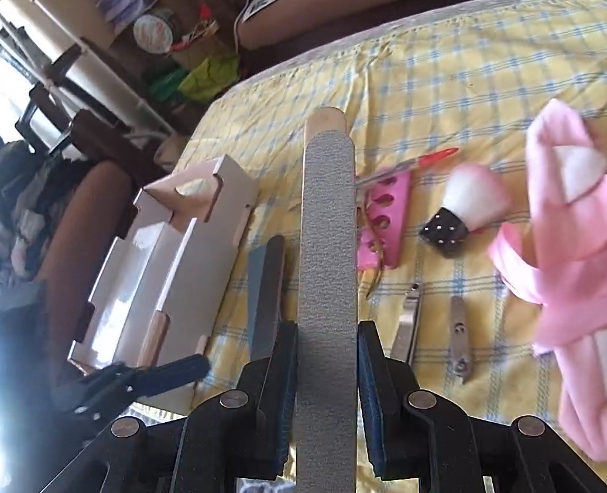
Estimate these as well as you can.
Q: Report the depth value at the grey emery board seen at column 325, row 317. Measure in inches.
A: around 4.6in
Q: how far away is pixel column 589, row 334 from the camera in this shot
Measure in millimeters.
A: around 144mm
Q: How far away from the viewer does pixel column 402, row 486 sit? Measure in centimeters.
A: around 17.0cm
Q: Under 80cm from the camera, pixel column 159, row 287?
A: yes
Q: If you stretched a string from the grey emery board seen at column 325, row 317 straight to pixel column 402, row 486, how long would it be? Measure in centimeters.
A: around 13.6cm
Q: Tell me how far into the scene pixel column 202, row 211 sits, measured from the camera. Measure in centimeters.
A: around 44.4cm
